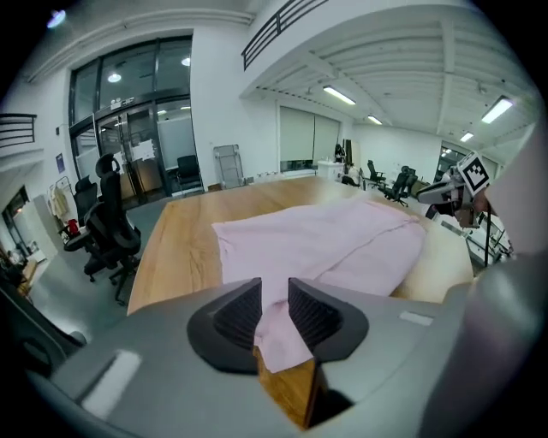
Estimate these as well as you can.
The distance between the camera and pixel <310, 123> comes out to 415.9 cm.
The actual distance between pixel <271, 187> and pixel <310, 123> is close to 502.1 cm.
Pixel <388, 259> has a depth from the camera of 22.6 cm.
